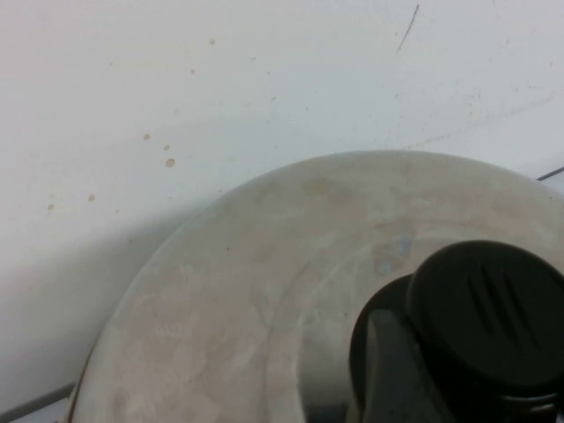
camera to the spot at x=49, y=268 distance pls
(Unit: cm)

About 29.2 cm

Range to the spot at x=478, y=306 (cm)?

About 10.3 cm

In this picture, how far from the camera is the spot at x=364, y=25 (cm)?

About 29.7 cm

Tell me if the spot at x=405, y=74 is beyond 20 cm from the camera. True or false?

True

